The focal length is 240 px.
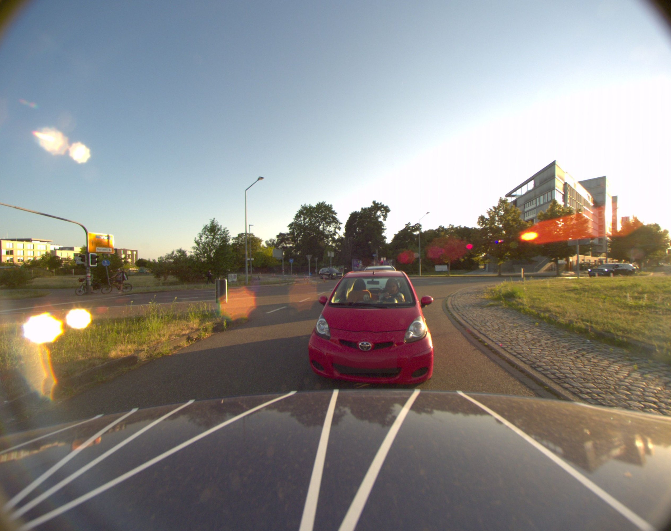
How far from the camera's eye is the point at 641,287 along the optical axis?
10.9 meters

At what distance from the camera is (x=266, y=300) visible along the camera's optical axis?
43.1 ft

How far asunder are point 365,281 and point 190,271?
30.7m

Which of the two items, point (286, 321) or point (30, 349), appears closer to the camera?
point (30, 349)

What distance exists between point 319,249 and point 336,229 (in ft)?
31.5

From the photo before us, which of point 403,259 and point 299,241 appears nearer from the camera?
point 403,259

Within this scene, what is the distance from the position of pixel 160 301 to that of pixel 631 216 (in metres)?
92.9

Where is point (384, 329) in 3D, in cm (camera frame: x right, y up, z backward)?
(61, -81, -303)

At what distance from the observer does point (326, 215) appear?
63.8 metres

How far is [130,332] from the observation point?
5.89 m

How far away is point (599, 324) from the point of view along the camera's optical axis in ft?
17.1

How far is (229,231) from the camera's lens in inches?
1190

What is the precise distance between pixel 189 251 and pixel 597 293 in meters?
33.8

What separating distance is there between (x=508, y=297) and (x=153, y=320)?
1200cm

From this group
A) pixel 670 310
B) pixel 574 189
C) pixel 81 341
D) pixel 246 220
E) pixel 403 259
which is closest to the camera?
pixel 81 341

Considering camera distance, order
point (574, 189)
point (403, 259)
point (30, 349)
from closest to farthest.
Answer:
point (30, 349) → point (403, 259) → point (574, 189)

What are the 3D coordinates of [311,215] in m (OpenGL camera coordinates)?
(-7.45, 15.31, -74.30)

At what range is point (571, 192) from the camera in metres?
72.8

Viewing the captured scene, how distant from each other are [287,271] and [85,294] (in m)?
49.9

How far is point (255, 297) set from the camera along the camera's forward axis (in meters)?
14.5

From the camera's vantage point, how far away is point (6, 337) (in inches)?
215

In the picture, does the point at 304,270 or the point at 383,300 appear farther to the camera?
the point at 304,270

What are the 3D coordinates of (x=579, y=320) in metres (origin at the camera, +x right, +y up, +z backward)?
(5.87, -1.33, -5.75)
